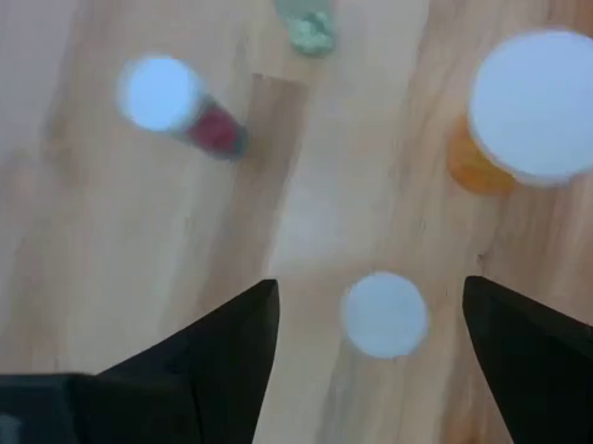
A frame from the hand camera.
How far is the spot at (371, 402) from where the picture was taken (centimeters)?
approximately 18.2 centimeters
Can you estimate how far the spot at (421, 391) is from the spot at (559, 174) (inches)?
approximately 4.5 inches
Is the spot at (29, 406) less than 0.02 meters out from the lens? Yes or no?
no
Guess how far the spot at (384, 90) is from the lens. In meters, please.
approximately 0.188 meters
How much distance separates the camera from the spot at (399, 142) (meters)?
approximately 0.186 meters
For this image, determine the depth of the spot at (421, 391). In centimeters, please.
approximately 17.7 centimeters
